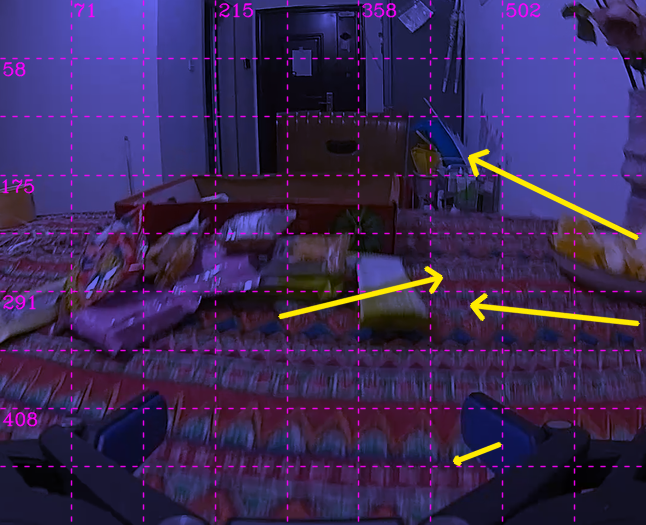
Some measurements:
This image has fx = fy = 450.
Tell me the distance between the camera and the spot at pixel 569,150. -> 116 cm.
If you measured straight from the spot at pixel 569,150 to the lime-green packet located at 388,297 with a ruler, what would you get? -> 112 cm.
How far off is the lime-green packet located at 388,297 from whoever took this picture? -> 34 cm.
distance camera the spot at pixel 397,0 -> 273 cm.
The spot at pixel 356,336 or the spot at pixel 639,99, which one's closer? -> The spot at pixel 356,336.
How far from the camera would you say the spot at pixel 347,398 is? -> 26 cm.
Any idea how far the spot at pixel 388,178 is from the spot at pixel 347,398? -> 46 cm.
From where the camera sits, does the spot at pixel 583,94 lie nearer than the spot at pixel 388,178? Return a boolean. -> False
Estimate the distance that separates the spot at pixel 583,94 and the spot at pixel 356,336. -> 111 cm.
